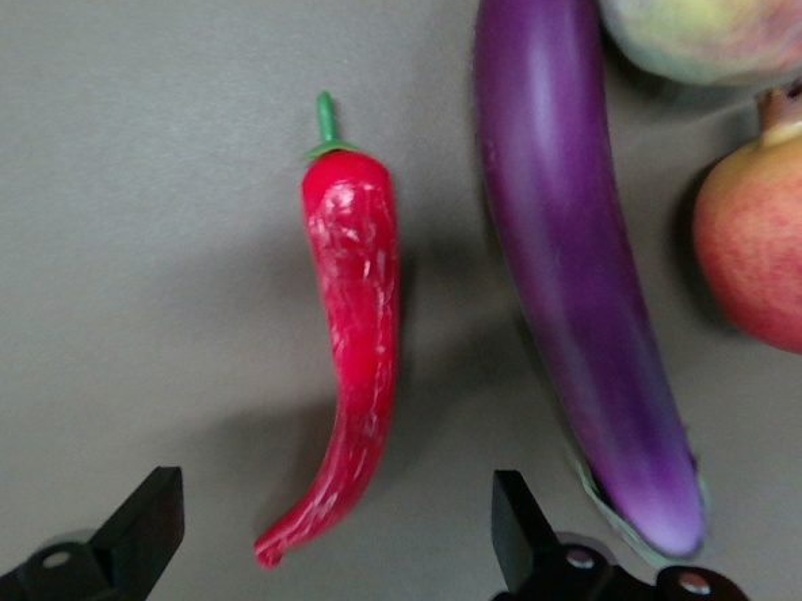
<question>A mislabeled point sits on the purple eggplant although it was supposed to mark the red chili pepper seen at <348, 207>. Is the mistake an offset to the left or right? Format: JSON</question>
<answer>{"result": "right"}</answer>
<question>Which way, right or left, should the view swing so the shot moves off the red chili pepper seen at <348, 207> and onto the purple eggplant? Format: JSON</question>
<answer>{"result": "right"}</answer>
<question>If y grows downward from the top of the photo, does the red chili pepper seen at <348, 207> have a bigger y than the purple eggplant? Format: JSON</question>
<answer>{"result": "yes"}</answer>
